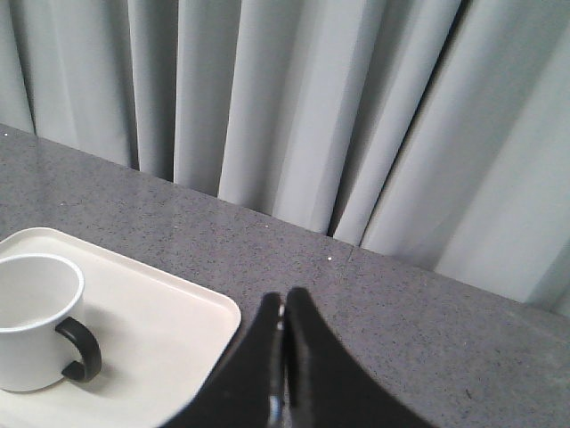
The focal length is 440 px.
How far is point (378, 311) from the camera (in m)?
0.55
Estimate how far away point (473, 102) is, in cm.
52.6
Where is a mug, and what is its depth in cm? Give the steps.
Position in the image: (42, 285)
Opposite edges: (50, 254), (50, 384)
Size in the image = 384 - 254 = 130 px
Real size ≈ 11.4 cm
Distance = focal length × real size / size in the image = 440 × 11.4 / 130 = 38.6 cm
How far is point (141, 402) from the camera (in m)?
0.40
